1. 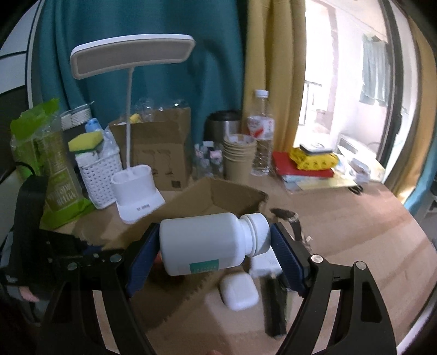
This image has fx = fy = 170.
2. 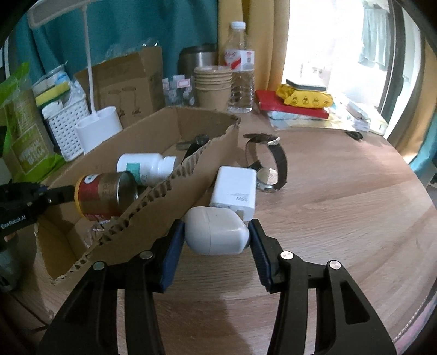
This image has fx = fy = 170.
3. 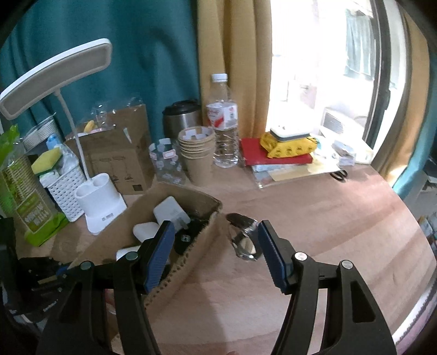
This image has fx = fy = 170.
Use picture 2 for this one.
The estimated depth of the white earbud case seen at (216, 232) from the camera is 10.2 centimetres.
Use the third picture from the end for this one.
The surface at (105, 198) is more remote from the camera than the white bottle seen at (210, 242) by 22.7 centimetres.
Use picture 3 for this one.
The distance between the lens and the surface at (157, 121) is 38.6 centimetres.
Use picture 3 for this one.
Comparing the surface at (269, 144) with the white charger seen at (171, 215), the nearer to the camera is the white charger seen at (171, 215).
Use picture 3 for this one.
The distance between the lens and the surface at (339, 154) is 37.9 centimetres.
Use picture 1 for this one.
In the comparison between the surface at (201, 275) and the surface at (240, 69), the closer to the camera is the surface at (201, 275).
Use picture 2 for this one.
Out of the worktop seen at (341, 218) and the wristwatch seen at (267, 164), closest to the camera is the worktop.
